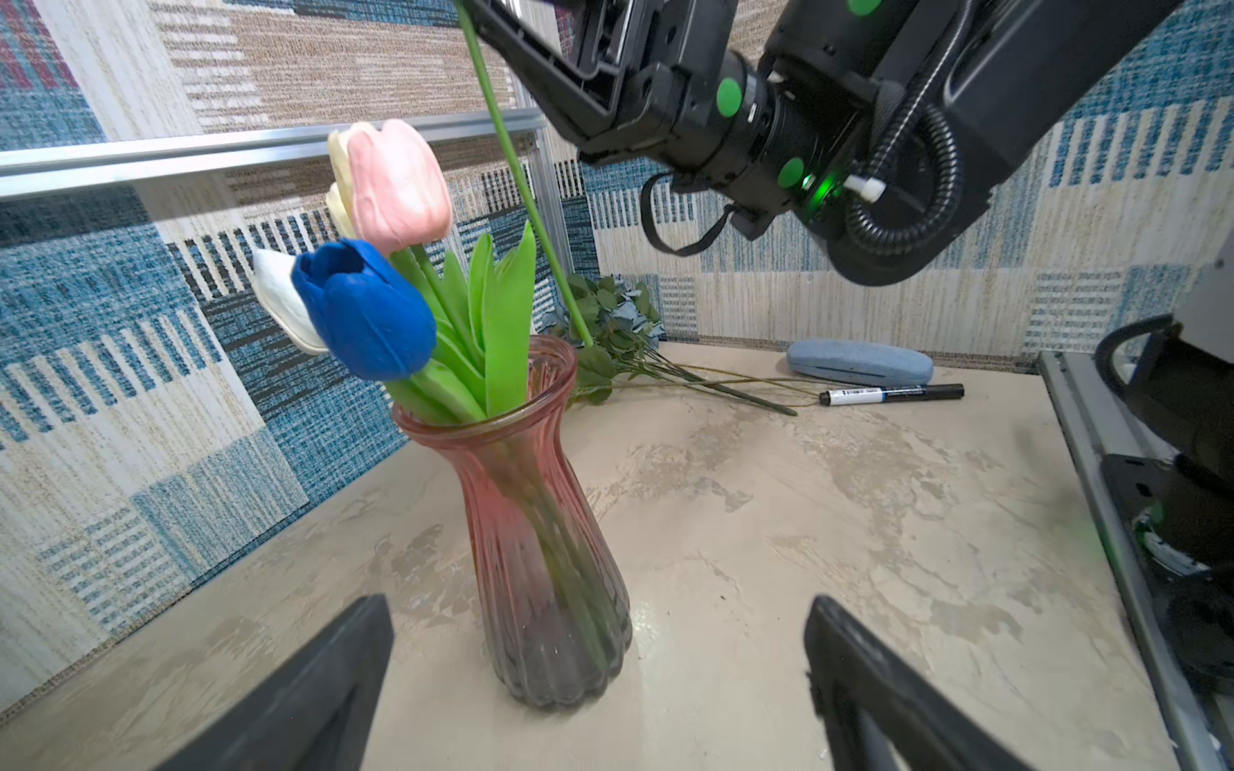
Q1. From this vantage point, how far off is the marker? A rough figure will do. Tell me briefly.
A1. The marker lies at roughly 49 cm from the camera.

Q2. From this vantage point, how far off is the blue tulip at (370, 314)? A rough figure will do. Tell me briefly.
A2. The blue tulip at (370, 314) lies at roughly 13 cm from the camera.

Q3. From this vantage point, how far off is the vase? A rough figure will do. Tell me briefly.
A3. The vase lies at roughly 26 cm from the camera.

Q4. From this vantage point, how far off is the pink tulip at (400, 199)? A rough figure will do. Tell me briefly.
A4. The pink tulip at (400, 199) lies at roughly 16 cm from the camera.

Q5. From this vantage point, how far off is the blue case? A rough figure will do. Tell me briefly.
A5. The blue case lies at roughly 55 cm from the camera.

